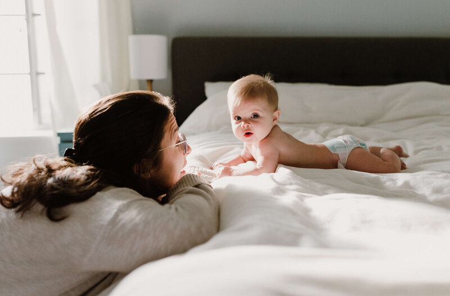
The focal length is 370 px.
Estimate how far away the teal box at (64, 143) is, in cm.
236.7
